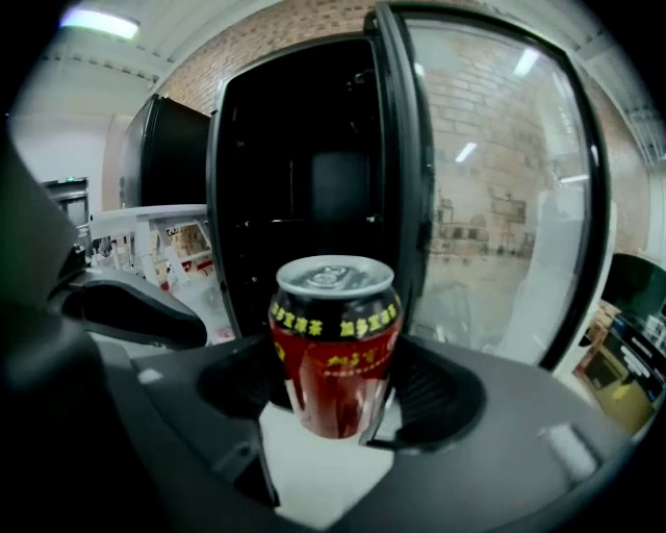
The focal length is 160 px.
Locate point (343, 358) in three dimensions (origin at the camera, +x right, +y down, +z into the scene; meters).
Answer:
(0.003, 0.035, 0.051)

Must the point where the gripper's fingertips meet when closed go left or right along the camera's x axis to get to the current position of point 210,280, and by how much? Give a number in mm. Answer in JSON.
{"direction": "left", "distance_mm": 521}

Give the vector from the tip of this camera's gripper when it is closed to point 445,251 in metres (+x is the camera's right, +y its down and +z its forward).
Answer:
(0.136, -0.065, 0.056)

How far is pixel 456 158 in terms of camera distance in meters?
0.130

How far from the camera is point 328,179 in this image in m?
0.501

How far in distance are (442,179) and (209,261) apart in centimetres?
86.6

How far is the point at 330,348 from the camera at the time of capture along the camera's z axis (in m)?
0.050

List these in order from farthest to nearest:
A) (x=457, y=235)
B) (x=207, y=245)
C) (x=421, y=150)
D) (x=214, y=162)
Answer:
(x=207, y=245) > (x=214, y=162) > (x=457, y=235) > (x=421, y=150)

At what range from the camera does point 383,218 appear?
0.683 ft

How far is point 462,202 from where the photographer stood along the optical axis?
0.466 feet

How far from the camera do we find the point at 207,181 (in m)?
0.251

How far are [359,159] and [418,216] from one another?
0.435m

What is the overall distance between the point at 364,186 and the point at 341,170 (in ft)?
0.316

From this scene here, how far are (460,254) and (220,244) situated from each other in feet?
1.343

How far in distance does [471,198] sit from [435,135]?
81mm

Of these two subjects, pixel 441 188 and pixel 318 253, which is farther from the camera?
pixel 318 253

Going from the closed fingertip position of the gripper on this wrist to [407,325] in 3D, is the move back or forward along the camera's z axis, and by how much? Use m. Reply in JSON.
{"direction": "forward", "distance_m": 0.073}

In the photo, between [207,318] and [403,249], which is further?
[207,318]

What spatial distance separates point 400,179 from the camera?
0.138 m

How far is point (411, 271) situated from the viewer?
15.3 centimetres

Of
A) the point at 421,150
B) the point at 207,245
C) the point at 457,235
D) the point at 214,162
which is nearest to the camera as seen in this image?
the point at 421,150

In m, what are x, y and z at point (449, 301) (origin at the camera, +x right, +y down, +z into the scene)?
(0.149, 0.052, 0.177)

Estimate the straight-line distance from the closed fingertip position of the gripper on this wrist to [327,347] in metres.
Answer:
0.061

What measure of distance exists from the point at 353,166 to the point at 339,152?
67 millimetres

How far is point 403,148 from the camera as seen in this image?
0.125 meters

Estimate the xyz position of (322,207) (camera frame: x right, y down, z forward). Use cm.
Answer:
(-4.8, -18.9, 53.1)

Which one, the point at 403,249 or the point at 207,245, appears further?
the point at 207,245
